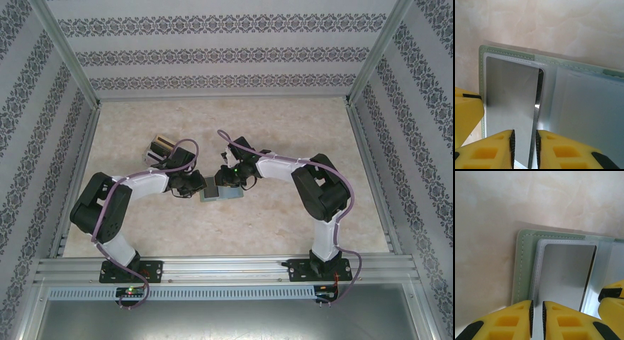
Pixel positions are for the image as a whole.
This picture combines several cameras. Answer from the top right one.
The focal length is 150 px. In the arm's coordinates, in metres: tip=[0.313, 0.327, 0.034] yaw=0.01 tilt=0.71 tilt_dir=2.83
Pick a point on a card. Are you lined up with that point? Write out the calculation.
Card: pixel (510, 91)
Spot straight below the gripper: (542, 124)
Gap right in the image ≈ -0.033 m
Gap up in the image ≈ 0.018 m
Image right, in the arm's axes = (cos(yaw), sin(yaw)) = (cos(0.01), sin(0.01)) = (1.000, 0.010)
Image up, in the arm's axes = (-sin(yaw), cos(yaw)) = (-0.010, 1.000)
Move = gap right * image right + gap up * image up = -0.033 * (1.000, 0.010) + 0.018 * (-0.010, 1.000) = (-0.033, 0.018) m
New position = tip + move = (0.313, 0.327) + (-0.033, 0.018) = (0.280, 0.345) m
Length of the move = sqrt((-0.033)^2 + 0.018^2) = 0.038 m
Lined up (within 0.02 m)? 0.038 >= 0.02, so no
